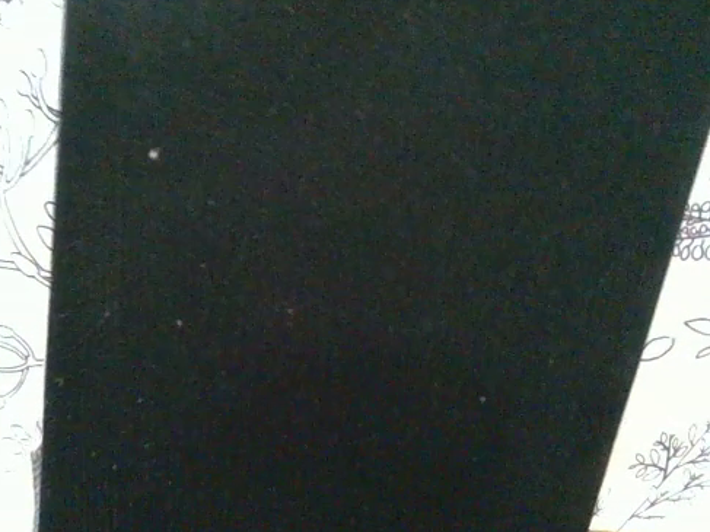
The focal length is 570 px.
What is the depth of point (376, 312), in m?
0.07
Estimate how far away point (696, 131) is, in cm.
6.5
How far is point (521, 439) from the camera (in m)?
0.07
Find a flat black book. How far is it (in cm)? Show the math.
Pixel: (340, 331)
Opposite edges: (48, 345), (643, 345)
Size in pixels = 643 - 48 = 595 px
Physical size ~ 7.6 cm
Distance from the camera = focal length * physical size / size in pixels = 570 * 7.6 / 595 = 7.3 cm
